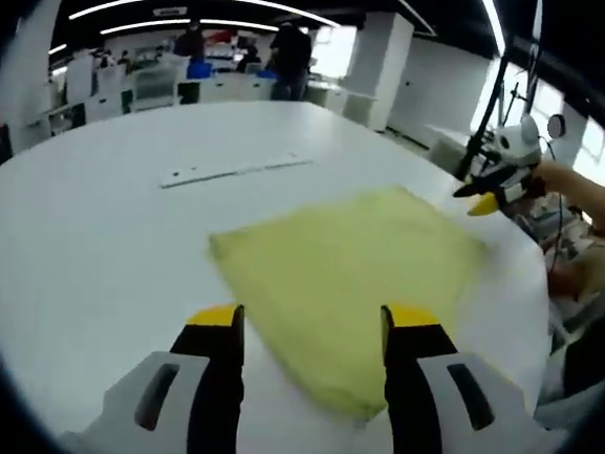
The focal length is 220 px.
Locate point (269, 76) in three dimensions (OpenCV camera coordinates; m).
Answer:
(-0.407, -1.772, 2.178)

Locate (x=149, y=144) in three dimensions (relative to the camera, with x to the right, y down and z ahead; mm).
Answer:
(-338, -173, 378)

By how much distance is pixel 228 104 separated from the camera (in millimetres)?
736

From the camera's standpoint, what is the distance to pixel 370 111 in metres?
3.58

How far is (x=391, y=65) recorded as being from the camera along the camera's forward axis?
318.6 centimetres

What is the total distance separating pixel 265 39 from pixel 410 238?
21.437 feet

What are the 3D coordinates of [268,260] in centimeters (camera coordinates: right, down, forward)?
(-3.3, 3.3, 21.7)

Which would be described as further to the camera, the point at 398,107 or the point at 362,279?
the point at 398,107

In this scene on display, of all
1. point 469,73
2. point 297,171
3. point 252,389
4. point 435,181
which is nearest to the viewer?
point 252,389

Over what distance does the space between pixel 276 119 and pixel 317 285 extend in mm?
594

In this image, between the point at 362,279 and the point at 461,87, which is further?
the point at 461,87

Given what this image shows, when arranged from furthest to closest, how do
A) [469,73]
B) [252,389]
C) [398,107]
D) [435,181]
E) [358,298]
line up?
1. [398,107]
2. [469,73]
3. [435,181]
4. [358,298]
5. [252,389]

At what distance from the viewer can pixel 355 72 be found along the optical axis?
3578mm

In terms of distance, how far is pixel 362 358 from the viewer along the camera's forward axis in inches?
6.02

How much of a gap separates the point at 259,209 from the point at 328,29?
6.04m

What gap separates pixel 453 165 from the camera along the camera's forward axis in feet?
5.46

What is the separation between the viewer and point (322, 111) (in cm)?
88.1

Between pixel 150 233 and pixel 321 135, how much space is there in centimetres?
49.8

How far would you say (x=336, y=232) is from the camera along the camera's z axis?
0.876 ft

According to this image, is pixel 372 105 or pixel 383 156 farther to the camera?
pixel 372 105

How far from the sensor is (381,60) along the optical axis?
121.32 inches

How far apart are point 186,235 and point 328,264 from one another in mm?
157

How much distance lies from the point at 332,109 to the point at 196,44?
2152 millimetres
